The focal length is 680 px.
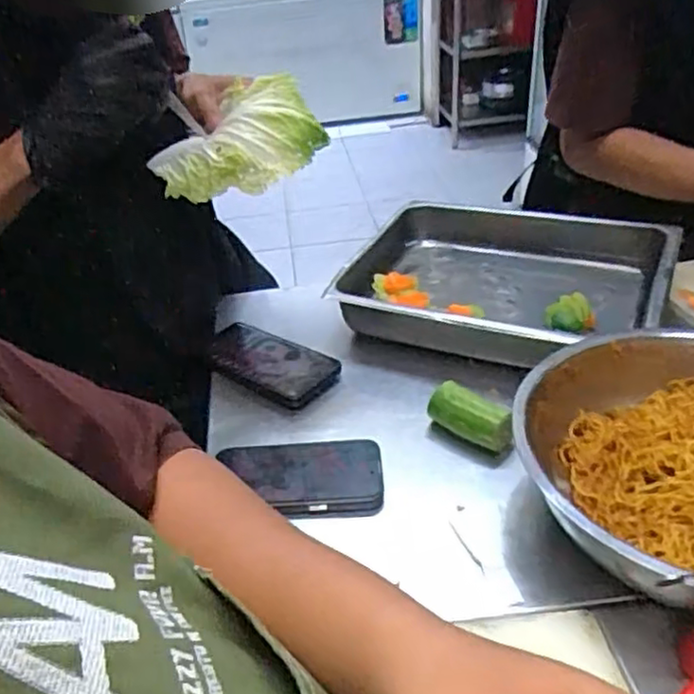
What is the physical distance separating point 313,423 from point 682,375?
0.322m

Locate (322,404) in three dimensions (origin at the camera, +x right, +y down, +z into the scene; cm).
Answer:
(-2.6, 5.7, 67.9)

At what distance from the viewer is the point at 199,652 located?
195 millimetres

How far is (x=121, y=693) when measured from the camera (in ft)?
0.560

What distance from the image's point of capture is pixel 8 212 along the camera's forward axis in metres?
0.554

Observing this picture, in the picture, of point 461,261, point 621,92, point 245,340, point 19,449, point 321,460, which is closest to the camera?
point 19,449

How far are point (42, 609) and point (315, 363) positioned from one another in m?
0.549

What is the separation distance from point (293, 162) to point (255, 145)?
1.57 inches

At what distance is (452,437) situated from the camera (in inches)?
24.91

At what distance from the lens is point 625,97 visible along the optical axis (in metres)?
1.020

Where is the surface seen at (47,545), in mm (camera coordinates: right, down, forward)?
(-86, 57, 189)

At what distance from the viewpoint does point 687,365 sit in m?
0.600

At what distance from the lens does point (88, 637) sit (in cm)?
17.5

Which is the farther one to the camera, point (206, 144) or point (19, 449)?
point (206, 144)

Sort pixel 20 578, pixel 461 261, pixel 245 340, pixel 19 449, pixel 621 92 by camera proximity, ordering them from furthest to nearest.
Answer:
pixel 621 92 > pixel 461 261 > pixel 245 340 > pixel 19 449 > pixel 20 578

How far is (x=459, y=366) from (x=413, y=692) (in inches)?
21.62

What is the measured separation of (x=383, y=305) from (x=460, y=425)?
16.0 cm

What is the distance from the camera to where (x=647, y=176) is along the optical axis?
872mm

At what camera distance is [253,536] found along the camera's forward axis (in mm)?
274

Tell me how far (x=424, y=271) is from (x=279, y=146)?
0.305 metres

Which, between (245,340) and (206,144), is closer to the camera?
(206,144)

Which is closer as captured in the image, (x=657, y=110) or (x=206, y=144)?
(x=206, y=144)

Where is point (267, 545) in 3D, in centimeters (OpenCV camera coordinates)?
(-3.2, 7.8, 26.7)
